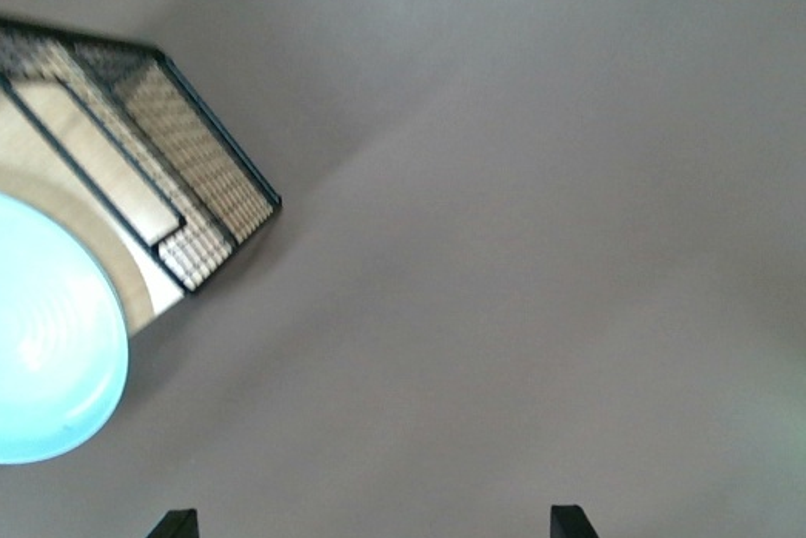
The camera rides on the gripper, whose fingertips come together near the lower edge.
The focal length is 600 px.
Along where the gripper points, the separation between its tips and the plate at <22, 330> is 22 cm.
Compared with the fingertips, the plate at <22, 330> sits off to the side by 24 cm left.
